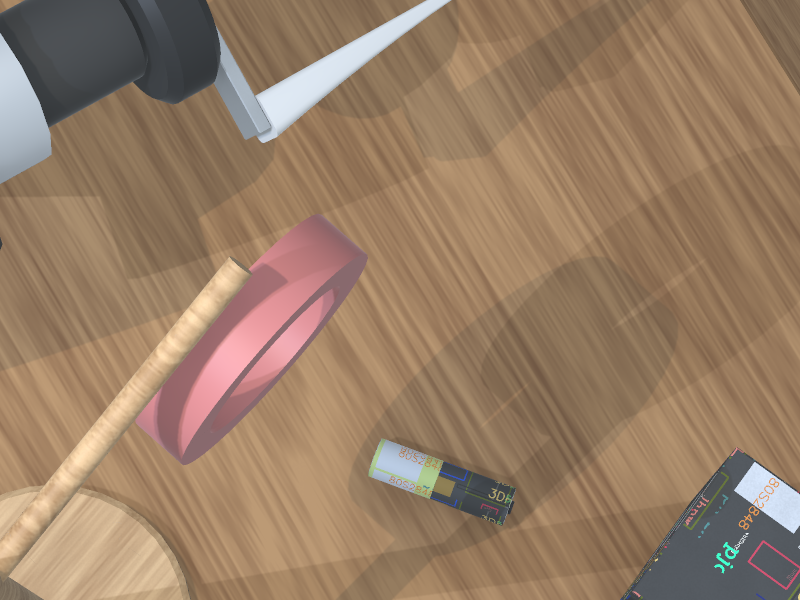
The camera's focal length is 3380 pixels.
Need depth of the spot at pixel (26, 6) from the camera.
4.4 ft
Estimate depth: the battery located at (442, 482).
5.0 ft
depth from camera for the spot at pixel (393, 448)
5.0 ft
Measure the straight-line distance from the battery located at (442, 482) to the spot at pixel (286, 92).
0.8 ft
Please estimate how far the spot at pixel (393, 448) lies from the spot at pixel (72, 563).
0.5 ft
